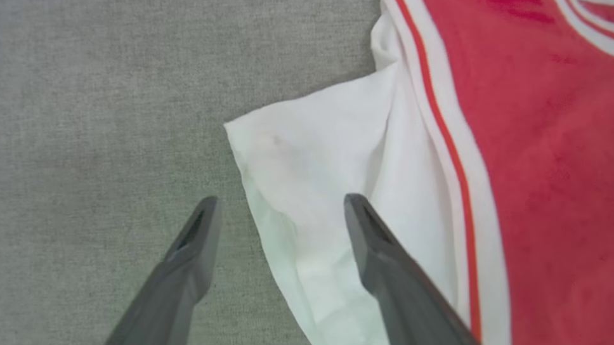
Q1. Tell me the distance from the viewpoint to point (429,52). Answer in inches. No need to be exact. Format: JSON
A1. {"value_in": 5}

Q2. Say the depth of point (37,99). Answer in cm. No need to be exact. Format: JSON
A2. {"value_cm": 15}

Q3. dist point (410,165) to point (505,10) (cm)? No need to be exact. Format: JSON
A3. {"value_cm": 9}

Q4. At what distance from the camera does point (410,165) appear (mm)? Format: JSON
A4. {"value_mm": 139}

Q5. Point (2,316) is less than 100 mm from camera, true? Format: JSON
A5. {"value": false}

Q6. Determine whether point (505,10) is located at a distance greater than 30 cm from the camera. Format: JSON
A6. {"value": false}

